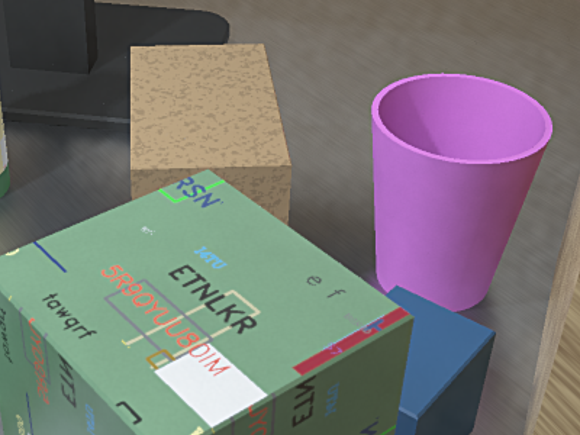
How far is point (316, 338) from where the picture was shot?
23.3cm

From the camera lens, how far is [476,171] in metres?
0.47

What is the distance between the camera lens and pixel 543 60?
766 mm

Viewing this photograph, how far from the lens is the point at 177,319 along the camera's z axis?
9.27 inches
